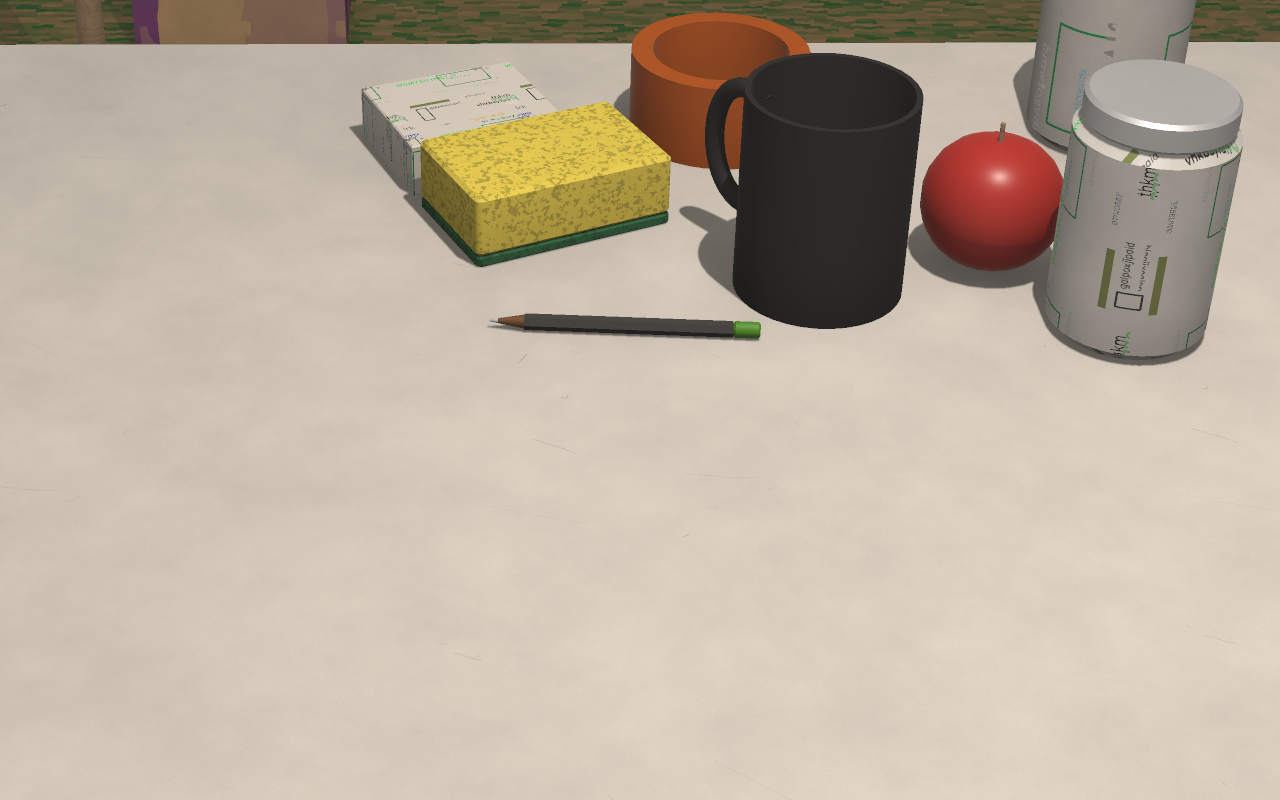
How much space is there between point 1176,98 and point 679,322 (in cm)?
25.4

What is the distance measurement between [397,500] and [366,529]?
0.078ft

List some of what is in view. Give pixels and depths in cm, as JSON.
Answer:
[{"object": "mug", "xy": [819, 186], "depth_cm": 105.2}, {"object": "jar", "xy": [1144, 208], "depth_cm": 102.9}]

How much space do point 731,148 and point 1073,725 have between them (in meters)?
0.460

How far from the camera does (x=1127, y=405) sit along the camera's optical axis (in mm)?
1047

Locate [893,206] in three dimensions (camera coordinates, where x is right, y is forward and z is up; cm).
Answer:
(12.1, 107.1, 9.2)

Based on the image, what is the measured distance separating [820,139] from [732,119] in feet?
0.588

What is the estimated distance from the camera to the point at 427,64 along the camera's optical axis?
132.6cm

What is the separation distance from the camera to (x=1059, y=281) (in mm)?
1080

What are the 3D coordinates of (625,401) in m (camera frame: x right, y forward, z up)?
(-0.007, 1.037, -0.001)

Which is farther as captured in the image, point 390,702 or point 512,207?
point 512,207

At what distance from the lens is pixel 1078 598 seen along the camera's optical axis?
92.7 cm

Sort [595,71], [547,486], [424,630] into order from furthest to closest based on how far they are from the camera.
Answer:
[595,71] → [547,486] → [424,630]

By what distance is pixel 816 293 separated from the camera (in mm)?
1084

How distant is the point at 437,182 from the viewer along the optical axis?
115.2 centimetres

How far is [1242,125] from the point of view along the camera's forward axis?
1.293m

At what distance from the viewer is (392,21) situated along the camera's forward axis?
290.5 centimetres

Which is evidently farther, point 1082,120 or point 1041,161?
point 1041,161
